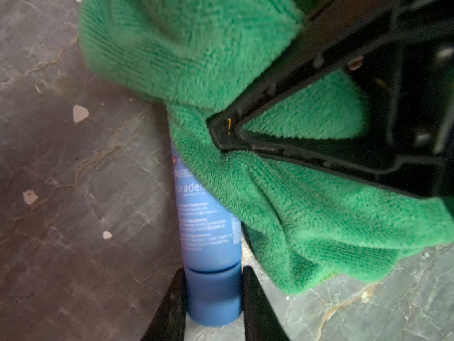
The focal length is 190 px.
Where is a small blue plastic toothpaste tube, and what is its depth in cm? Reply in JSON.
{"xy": [210, 231], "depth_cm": 8.2}
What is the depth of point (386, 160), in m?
0.063
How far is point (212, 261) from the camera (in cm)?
8.1
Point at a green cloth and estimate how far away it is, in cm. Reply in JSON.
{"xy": [186, 51], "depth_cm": 6.1}
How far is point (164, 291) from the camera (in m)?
0.107
